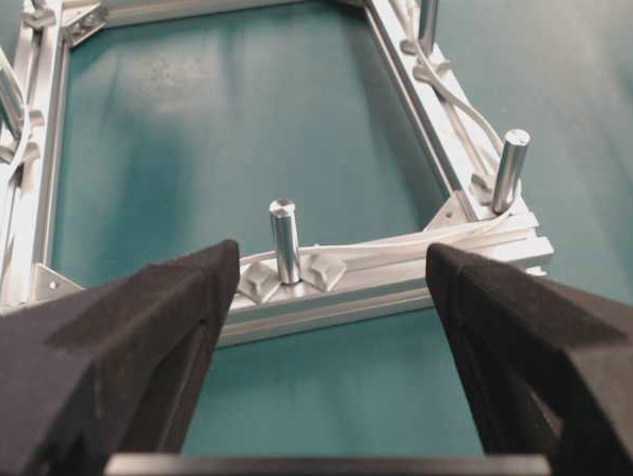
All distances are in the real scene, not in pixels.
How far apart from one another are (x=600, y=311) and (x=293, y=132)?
0.382 meters

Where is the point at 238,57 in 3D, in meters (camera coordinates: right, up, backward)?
(-0.063, 0.144, -0.539)

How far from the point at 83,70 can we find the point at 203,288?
44.4cm

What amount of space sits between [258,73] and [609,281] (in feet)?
0.970

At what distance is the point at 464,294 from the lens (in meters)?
0.149

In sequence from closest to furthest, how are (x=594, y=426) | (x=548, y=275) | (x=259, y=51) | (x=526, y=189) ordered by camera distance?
(x=594, y=426)
(x=548, y=275)
(x=526, y=189)
(x=259, y=51)

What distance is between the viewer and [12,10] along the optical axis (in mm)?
597

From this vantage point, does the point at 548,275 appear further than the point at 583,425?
Yes

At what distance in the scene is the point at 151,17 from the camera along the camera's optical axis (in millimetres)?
574

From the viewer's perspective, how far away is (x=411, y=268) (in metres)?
0.350

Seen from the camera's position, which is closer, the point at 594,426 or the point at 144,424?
the point at 594,426

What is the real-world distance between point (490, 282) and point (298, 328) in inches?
9.31

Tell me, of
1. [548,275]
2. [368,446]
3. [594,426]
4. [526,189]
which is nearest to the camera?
[594,426]

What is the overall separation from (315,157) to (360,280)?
0.138m

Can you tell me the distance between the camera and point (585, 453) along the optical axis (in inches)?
3.65

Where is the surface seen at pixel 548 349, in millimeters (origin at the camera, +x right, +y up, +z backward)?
(35, -17, -103)

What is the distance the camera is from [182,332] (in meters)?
0.135

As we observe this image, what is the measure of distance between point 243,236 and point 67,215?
0.116 meters

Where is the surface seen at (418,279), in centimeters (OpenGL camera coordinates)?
(5.2, -2.1, -34.6)

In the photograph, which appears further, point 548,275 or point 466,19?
point 466,19

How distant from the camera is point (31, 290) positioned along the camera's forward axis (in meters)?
0.355

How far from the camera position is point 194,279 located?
0.137 meters

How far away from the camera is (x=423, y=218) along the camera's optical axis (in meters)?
0.418
